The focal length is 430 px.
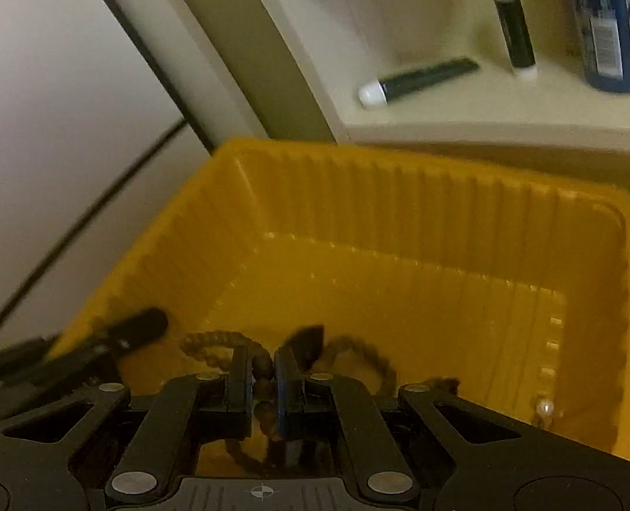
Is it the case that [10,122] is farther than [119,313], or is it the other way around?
[10,122]

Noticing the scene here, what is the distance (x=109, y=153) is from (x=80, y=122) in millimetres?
43

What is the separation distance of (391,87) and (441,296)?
0.135 m

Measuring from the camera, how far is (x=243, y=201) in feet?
0.991

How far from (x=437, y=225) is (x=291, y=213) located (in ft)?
0.341

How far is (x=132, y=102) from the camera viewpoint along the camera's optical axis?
1.240 ft

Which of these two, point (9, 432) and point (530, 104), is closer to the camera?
point (9, 432)

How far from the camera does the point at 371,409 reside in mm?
81

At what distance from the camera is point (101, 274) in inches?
14.98

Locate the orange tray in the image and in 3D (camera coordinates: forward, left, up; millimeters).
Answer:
(438,223), at (254, -74, 19)

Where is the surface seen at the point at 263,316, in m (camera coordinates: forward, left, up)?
(0.280, 0.033, -0.040)

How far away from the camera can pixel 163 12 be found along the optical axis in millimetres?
333

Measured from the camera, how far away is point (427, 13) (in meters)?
0.267

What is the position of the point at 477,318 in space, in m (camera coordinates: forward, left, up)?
(0.243, -0.096, -0.037)

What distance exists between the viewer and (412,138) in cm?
25.1

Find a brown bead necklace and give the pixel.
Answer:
[371, 360]

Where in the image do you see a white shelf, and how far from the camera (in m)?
(525, 118), 0.205 m

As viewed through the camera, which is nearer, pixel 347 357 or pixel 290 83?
pixel 347 357

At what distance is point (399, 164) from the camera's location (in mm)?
245

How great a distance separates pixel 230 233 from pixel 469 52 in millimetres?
217
